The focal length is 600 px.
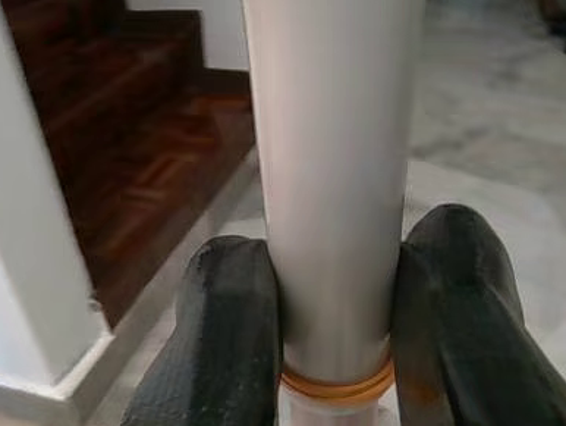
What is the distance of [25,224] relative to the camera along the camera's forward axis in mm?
826

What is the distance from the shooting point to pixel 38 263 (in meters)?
0.860

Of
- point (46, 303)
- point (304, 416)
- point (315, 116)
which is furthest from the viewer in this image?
point (46, 303)

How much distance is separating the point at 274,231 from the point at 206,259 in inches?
0.47

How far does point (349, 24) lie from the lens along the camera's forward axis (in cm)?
6.7

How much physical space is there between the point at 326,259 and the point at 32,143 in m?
0.819

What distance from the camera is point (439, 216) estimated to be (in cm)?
10.9

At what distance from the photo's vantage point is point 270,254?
9.1 cm

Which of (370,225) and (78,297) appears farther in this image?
(78,297)

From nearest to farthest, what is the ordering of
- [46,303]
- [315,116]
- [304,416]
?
[315,116]
[304,416]
[46,303]

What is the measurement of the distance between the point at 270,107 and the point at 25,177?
32.04 inches

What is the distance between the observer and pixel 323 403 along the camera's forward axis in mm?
100

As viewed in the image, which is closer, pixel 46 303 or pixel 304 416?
pixel 304 416

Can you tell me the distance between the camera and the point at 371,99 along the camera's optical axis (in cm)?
7.3

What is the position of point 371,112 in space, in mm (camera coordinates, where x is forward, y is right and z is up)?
(74, 11, 12)

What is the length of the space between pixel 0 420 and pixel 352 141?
1.131 meters

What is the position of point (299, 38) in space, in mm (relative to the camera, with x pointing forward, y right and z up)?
(68, 2, 20)

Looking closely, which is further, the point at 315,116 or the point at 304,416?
the point at 304,416

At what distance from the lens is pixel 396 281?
9.5 cm

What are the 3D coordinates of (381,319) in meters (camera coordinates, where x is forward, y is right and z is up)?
(0.097, 0.016, -0.017)

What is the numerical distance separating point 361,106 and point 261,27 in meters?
0.015

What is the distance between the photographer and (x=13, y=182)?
0.797 meters
